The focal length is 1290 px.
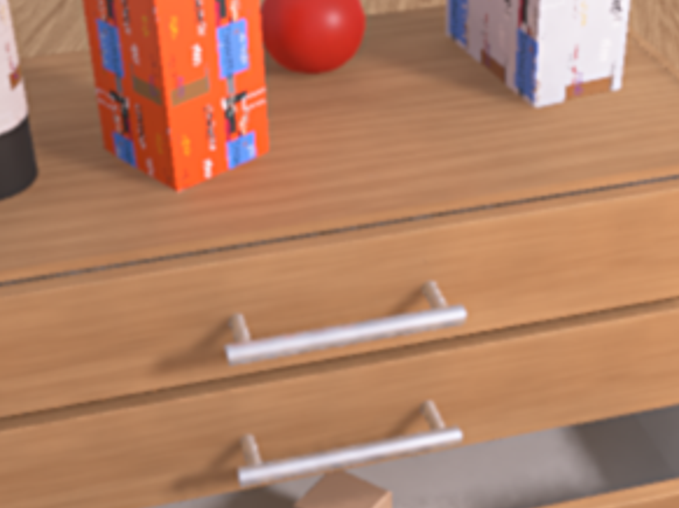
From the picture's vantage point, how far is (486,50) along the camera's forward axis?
0.838 metres

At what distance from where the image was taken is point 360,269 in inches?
27.60

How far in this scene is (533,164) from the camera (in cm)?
73.8

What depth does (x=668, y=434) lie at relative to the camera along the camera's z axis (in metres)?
0.888
